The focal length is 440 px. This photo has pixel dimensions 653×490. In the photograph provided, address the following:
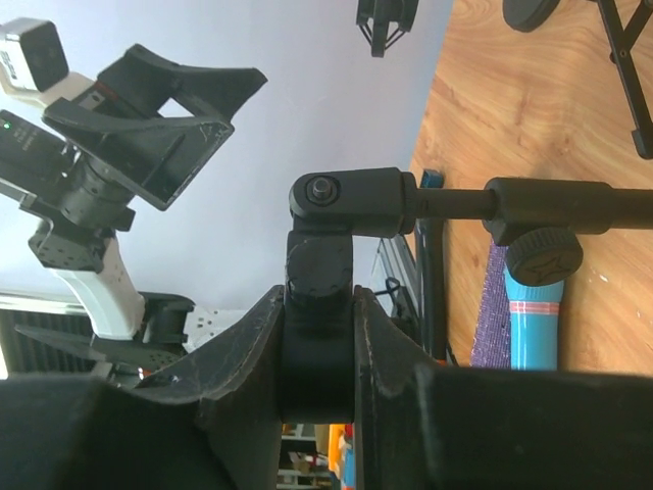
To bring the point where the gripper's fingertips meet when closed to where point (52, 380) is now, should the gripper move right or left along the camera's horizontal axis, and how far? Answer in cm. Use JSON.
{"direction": "left", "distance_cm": 1.8}

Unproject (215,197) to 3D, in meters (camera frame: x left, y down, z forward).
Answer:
(0.218, -0.094, 0.871)

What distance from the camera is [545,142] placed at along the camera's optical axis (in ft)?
1.299

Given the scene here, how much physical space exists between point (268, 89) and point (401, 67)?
234mm

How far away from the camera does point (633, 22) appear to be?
0.270 metres

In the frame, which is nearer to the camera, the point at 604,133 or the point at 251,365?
the point at 251,365

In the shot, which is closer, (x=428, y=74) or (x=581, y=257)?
(x=581, y=257)

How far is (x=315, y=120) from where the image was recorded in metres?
0.799

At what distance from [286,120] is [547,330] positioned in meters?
0.601

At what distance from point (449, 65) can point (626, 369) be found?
522 mm

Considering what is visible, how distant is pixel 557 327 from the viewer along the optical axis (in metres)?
0.335

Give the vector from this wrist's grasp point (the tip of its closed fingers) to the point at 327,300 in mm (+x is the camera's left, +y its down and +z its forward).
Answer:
(-3, -3, -35)

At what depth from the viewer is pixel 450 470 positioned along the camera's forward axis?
30 millimetres

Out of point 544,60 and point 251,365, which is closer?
point 251,365

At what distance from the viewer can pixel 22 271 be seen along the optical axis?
0.932 meters

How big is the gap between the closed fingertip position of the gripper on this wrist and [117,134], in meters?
0.228

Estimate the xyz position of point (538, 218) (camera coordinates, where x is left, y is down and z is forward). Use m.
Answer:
(-0.067, -0.008, 0.137)

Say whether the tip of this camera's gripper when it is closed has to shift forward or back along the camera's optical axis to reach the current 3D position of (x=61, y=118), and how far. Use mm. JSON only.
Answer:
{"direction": "forward", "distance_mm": 142}

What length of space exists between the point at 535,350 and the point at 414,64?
22.62 inches

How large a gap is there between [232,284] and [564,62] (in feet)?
2.533

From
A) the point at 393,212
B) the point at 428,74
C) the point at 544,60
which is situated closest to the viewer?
the point at 393,212

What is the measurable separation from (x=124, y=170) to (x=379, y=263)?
2.215 feet

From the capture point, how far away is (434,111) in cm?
70.8

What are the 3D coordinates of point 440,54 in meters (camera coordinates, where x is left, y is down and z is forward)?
(-0.187, -0.312, 0.709)

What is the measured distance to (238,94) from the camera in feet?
1.256

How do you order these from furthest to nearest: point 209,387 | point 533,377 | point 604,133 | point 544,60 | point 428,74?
point 428,74, point 544,60, point 604,133, point 209,387, point 533,377

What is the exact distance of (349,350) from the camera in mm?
111
